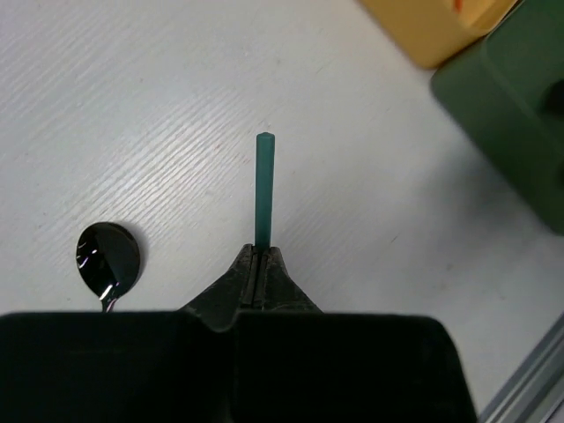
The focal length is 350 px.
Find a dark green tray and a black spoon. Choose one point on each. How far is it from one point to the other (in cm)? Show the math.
Dark green tray: pixel (520, 132), depth ~ 23.5 cm
Black spoon: pixel (108, 256), depth ~ 21.4 cm
Offset across the image ~ 28.4 cm
Depth offset = 23.5 - 21.4 = 2.1 cm
Distance = sqrt(offset across the image**2 + depth offset**2) = sqrt(28.4**2 + 2.1**2) = 28.5 cm
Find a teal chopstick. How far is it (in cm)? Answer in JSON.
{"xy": [264, 189], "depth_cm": 13.9}
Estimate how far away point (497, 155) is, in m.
0.267
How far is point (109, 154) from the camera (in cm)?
23.1
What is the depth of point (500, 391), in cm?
28.3
